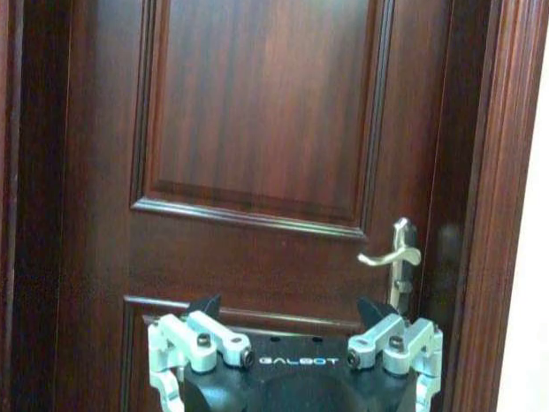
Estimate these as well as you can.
Distance of the spot at (151,91) from the lens?
Roughly 513 mm from the viewpoint.
Is the separation between the spot at (370,269) and the camera under 1200 mm? Answer yes or no.
yes
how far is the spot at (249,305) from the spot at (240,220) in real life
That's roughly 120 mm.
Tell me how far into the scene the spot at (289,273) sits, measured from the camera.
Approximately 539 mm.
What is the Euclidean distance between the spot at (370,269) and the spot at (282,305)?
176 mm
At what distance from the camera does the spot at (282,305) appear?
Roughly 541 mm from the viewpoint.
